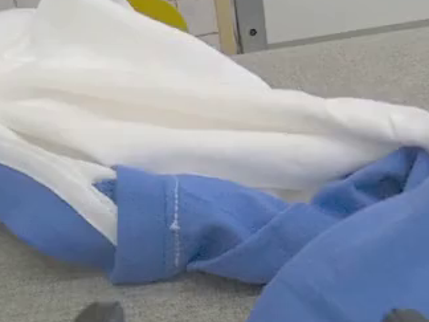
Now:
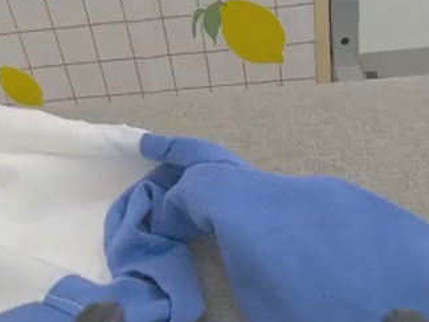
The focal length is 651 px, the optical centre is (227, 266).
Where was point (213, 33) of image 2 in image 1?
hidden
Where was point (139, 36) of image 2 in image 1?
hidden
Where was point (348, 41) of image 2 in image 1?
[256, 32]
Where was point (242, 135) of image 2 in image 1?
hidden
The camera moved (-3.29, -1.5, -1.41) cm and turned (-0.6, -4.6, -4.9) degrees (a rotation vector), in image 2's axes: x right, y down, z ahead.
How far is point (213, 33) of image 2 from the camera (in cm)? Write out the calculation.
In image 1: hidden, so can't triangulate
Estimated depth ≈ 85.0 cm
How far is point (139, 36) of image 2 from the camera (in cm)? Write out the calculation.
In image 1: hidden, so can't triangulate
Estimated depth ≈ 85.7 cm
